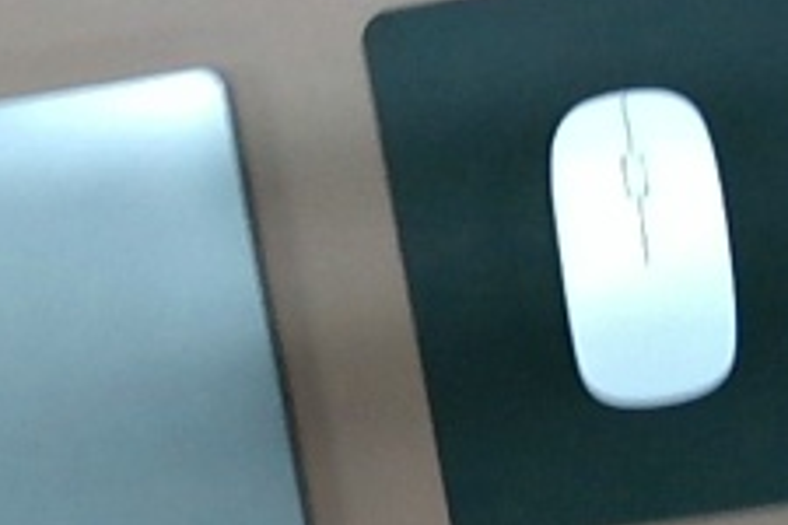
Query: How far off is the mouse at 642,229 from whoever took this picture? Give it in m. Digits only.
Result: 0.480
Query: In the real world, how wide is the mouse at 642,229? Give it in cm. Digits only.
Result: 6.0
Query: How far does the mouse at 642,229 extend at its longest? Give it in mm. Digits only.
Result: 116
